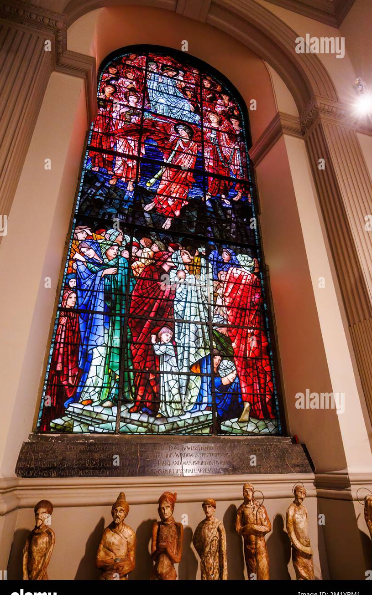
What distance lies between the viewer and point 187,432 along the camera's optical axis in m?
3.54

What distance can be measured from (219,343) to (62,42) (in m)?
3.85

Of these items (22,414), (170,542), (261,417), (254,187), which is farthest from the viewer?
(254,187)

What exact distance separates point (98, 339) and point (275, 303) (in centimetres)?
221

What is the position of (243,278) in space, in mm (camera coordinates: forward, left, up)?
(4655, -737, 244)

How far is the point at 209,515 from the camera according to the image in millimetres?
2524

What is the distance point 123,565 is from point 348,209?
398 cm

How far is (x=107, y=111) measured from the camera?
525cm

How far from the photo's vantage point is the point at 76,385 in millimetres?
3423

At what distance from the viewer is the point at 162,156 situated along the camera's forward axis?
17.1 ft

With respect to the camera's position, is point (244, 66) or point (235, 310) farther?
point (244, 66)

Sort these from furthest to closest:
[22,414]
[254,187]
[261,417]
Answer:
[254,187]
[261,417]
[22,414]

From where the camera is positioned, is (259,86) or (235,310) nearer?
(235,310)

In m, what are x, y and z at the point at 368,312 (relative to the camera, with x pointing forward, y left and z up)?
(3.60, -1.82, -0.15)

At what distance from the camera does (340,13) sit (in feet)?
19.9

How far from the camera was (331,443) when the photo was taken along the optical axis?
327cm

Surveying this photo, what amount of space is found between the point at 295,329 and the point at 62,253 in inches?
106

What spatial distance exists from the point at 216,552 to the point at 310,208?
3.67 metres

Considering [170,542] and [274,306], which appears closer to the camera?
[170,542]

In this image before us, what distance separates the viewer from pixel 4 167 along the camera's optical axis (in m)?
3.18

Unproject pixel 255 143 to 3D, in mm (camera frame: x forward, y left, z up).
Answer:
(5453, -1049, 2314)

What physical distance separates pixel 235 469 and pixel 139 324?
172cm

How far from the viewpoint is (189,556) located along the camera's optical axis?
8.94 ft
